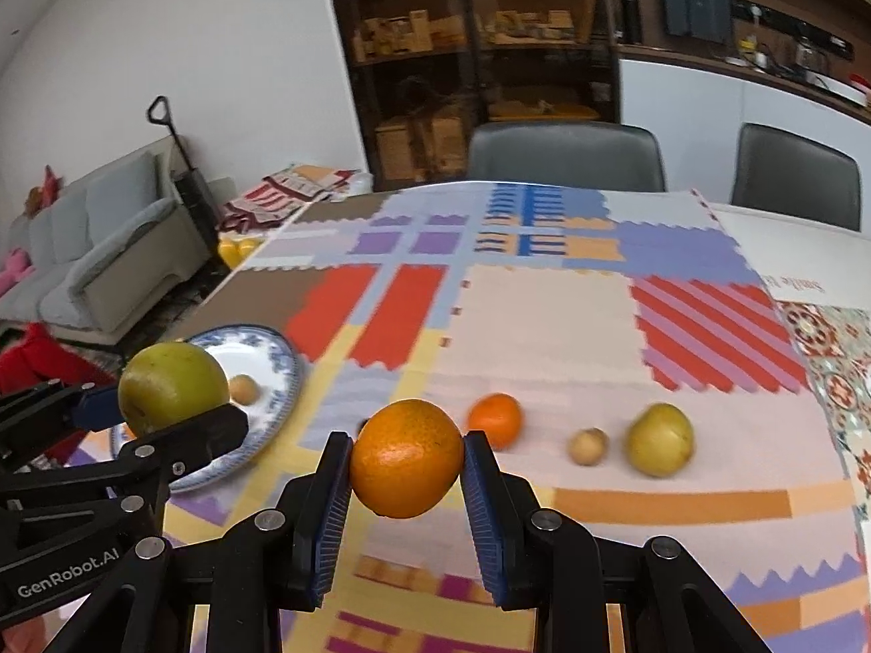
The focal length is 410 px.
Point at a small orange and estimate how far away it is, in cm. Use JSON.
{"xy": [405, 461], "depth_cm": 10.2}
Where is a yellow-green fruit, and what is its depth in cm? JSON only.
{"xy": [169, 384], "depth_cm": 13.5}
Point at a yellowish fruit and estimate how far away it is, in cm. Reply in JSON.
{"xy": [586, 446], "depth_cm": 24.7}
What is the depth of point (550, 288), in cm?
42.3
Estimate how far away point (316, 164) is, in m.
1.718
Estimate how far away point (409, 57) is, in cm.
109.6
